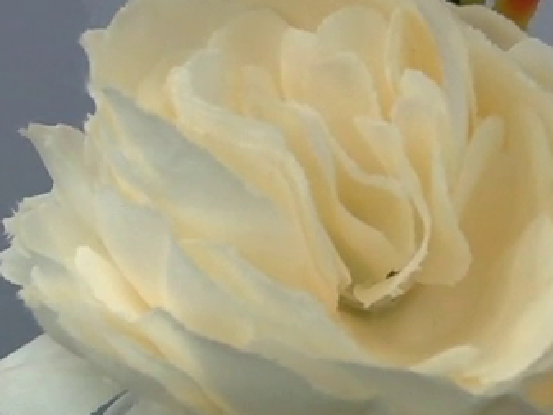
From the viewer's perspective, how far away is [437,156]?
0.279 ft

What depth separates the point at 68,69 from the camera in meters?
0.70

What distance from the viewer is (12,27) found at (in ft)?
2.17

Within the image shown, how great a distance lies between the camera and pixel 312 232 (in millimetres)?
82

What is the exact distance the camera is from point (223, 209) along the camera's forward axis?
0.08 meters

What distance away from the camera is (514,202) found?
8.9 cm

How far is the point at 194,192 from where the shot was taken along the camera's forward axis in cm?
8.4

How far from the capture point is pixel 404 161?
87 mm
